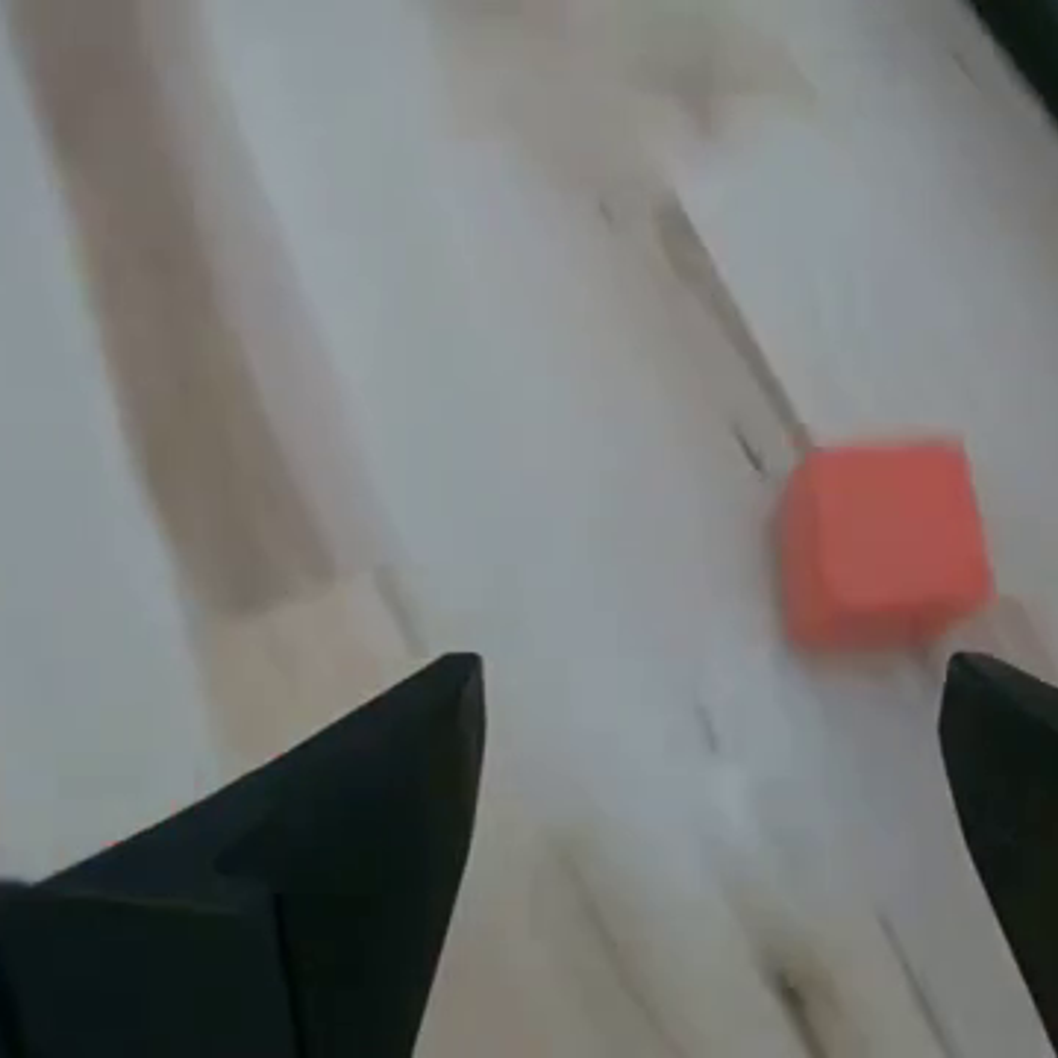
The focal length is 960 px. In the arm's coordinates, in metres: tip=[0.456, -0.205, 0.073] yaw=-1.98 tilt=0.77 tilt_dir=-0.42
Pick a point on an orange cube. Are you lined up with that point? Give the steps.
Orange cube: at (883, 536)
Where the gripper would land if lowered straight down: (684, 790)
Error right in the picture ~ 0.032 m
Error up in the picture ~ 0.037 m
Picture right, in the arm's axes = (cos(yaw), sin(yaw)) = (cos(-1.98), sin(-1.98)) = (-0.398, -0.917)
Picture up, in the arm's axes = (-sin(yaw), cos(yaw)) = (0.917, -0.398)
Move = error right * picture right + error up * picture up = 0.032 * (-0.398, -0.917) + 0.037 * (0.917, -0.398) = (0.021, -0.044) m
Goal = tip + move = (0.456, -0.205) + (0.021, -0.044) = (0.477, -0.249) m
Length of the move = sqrt(0.021**2 + (-0.044)**2) = 0.049 m
Lined up (within 0.02 m)? 0.049 >= 0.02, so no
